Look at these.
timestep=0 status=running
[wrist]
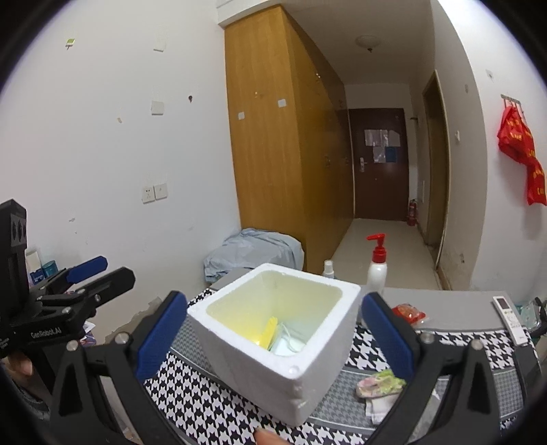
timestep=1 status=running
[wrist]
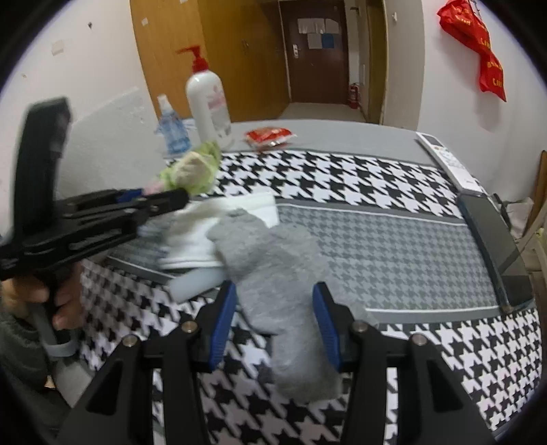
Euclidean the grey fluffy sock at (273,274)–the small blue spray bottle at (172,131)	14.5 inches
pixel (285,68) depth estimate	106.3 inches
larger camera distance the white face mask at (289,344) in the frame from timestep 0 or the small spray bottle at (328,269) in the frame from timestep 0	The small spray bottle
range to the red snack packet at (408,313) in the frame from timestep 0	14.1 inches
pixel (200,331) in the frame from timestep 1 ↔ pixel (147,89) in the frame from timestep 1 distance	71.6 inches
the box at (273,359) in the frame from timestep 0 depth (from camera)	6.8 inches
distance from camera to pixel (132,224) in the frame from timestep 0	37.6 inches
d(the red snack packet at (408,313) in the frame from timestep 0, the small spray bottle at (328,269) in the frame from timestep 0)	8.3 inches
